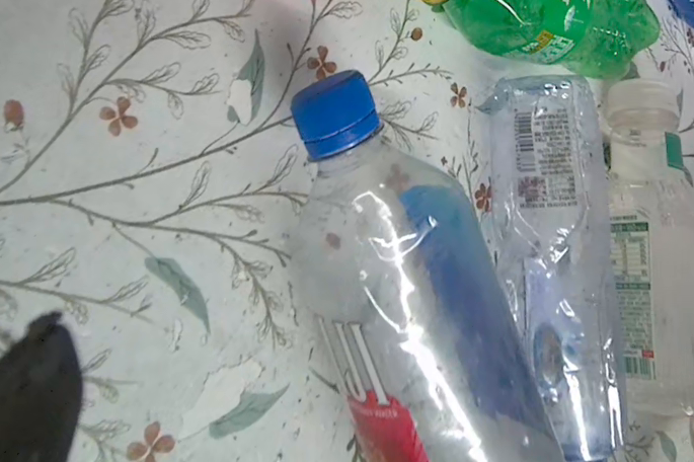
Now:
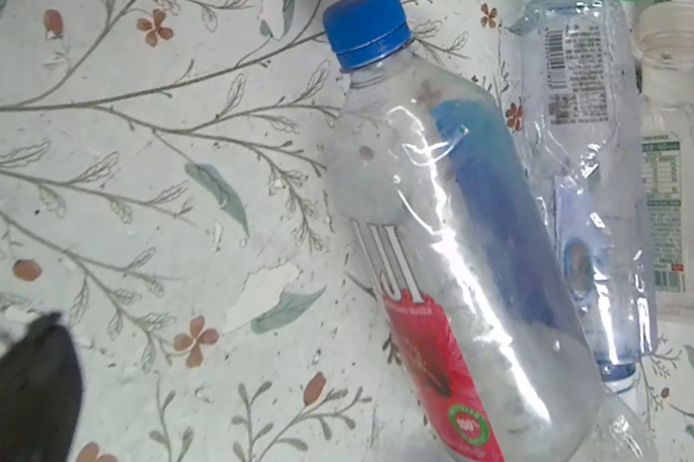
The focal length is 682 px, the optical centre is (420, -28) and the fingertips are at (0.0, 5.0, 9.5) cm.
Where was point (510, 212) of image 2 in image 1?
[478, 306]
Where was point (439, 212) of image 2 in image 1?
[406, 309]
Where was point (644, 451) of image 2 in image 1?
out of view
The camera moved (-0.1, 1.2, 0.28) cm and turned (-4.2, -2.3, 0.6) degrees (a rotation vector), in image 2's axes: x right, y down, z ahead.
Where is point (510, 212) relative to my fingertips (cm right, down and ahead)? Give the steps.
Same point in image 1: (478, 306)
Lens distortion: small, but non-square pixels can throw off triangulation
Estimated depth ≈ 24.8 cm
Right of the camera ≈ 3.3 cm
Down from the camera ≈ 8.2 cm
Offset = (right, down, depth) − fingertips = (3.3, 8.2, 24.8) − (0.0, 5.0, 9.5) = (3.3, 3.2, 15.3) cm
Between the fingers? no
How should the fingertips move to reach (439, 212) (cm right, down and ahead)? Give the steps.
Same point in image 1: (406, 309)
Lens distortion: small, but non-square pixels can throw off triangulation
Estimated depth ≈ 23.4 cm
Right of the camera ≈ 0.7 cm
Down from the camera ≈ 7.8 cm
Offset = (right, down, depth) − fingertips = (0.7, 7.8, 23.4) − (0.0, 5.0, 9.5) = (0.7, 2.8, 13.9) cm
Between the fingers? no
